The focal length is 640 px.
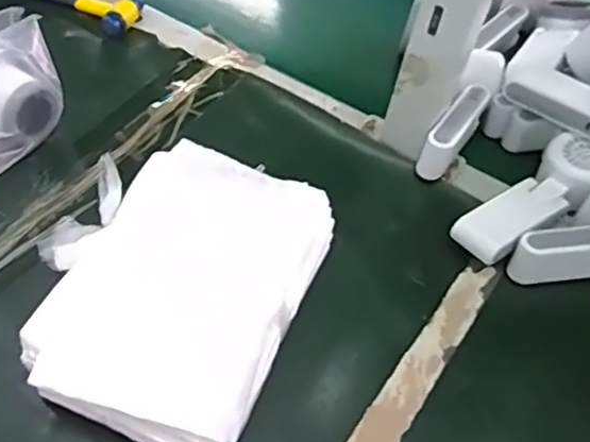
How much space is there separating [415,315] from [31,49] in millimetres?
386

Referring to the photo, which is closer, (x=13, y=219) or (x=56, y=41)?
(x=13, y=219)

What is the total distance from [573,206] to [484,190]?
0.070 m

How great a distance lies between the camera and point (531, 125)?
0.614 meters

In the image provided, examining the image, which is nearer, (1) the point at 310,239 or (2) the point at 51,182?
(1) the point at 310,239

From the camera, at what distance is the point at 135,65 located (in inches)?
25.84

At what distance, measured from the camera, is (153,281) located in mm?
446

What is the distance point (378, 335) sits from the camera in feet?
1.629

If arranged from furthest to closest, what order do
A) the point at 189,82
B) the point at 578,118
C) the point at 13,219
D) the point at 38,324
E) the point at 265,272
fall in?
1. the point at 189,82
2. the point at 578,118
3. the point at 13,219
4. the point at 265,272
5. the point at 38,324

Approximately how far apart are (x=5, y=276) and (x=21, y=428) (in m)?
0.119

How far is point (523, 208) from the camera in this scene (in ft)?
1.774

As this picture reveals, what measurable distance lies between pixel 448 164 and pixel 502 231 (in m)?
0.085

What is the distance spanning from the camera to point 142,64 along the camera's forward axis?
2.151 feet

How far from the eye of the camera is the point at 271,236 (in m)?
0.484

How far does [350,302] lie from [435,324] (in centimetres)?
6.5

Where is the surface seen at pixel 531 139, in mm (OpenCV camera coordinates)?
(210, -73, 624)

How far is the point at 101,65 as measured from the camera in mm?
657

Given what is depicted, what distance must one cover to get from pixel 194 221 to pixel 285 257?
0.246ft

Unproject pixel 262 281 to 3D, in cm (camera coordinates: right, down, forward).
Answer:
(-2.6, 4.4, 46.2)

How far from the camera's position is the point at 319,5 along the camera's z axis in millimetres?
2167

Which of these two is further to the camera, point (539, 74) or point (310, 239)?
point (539, 74)

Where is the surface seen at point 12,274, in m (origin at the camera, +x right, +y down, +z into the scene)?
(-0.221, 0.042, 0.474)

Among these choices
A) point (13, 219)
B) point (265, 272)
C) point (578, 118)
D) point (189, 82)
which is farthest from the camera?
point (189, 82)
